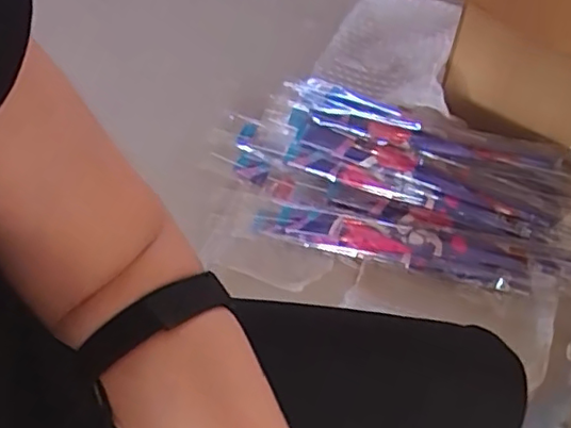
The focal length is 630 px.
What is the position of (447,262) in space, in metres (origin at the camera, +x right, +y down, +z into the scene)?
(0.292, 0.087, 1.115)

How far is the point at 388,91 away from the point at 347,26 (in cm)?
26.4

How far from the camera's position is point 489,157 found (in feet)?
3.81

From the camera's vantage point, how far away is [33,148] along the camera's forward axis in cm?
27.6

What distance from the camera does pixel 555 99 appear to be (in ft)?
3.61

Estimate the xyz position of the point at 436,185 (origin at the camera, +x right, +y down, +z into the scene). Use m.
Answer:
(0.281, -0.053, 1.154)

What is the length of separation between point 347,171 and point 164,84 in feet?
1.53

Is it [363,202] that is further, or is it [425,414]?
[363,202]

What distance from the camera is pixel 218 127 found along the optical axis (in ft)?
4.32

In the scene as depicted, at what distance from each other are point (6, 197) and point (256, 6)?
1322mm

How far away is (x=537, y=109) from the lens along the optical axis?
3.787 ft

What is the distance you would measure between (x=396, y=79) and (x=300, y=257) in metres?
0.46

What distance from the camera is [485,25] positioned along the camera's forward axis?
1.05 meters

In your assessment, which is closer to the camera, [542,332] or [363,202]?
[542,332]

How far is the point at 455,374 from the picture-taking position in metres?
0.58

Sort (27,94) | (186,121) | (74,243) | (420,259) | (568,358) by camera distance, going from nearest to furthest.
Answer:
1. (27,94)
2. (74,243)
3. (568,358)
4. (420,259)
5. (186,121)

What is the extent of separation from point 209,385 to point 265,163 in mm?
936

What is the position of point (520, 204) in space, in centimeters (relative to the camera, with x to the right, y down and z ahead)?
(43.6, -1.6, 113.3)

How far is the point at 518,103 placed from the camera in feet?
3.87

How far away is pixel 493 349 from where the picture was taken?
1.956 ft

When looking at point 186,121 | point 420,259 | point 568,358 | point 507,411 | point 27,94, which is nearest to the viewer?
point 27,94

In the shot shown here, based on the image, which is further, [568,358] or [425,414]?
[568,358]

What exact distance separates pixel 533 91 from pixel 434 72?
9.19 inches
